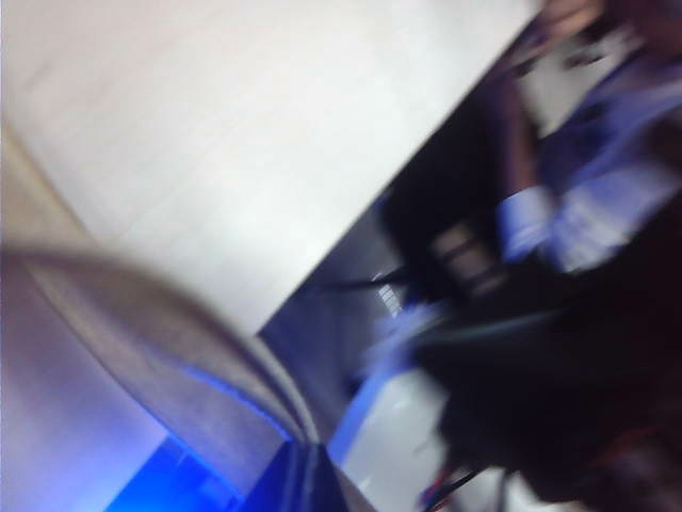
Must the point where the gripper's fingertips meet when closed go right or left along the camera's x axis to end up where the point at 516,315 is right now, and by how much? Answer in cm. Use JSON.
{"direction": "right", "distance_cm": 7.2}

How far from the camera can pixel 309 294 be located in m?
1.296

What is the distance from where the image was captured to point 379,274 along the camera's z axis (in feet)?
5.000

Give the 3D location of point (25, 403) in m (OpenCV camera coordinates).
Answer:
(-0.125, 0.056, 0.187)

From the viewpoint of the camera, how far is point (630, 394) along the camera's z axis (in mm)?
157

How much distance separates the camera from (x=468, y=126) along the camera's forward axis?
85.9 centimetres

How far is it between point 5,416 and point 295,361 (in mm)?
1078

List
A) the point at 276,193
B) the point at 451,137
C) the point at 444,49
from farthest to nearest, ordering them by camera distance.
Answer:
the point at 451,137, the point at 444,49, the point at 276,193

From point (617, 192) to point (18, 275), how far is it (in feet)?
2.157

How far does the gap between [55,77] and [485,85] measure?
0.764 meters

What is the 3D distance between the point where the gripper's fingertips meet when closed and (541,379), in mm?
103

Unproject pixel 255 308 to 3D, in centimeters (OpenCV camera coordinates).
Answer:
(-5.2, 2.8, 26.7)

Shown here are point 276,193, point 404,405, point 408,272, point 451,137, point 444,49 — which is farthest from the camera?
point 408,272

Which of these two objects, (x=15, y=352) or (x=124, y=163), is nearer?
(x=15, y=352)

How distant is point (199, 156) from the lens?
0.249 m

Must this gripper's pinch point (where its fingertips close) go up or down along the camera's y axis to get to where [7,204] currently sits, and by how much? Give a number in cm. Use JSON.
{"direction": "up", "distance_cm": 5.7}

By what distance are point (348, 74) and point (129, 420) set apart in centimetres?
25.1

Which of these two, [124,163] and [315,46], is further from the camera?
[315,46]

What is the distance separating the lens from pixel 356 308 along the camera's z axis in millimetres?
1425

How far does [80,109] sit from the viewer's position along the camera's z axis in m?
0.209

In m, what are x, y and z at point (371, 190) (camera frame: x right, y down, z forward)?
(0.015, -0.048, 0.344)

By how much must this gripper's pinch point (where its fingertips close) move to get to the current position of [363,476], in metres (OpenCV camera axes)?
(0.018, 0.107, 0.227)

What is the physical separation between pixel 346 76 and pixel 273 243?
135mm

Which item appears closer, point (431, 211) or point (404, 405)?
point (404, 405)

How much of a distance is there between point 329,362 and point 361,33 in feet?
3.520

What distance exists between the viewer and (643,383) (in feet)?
0.506

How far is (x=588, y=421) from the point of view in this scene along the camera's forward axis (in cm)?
16.7
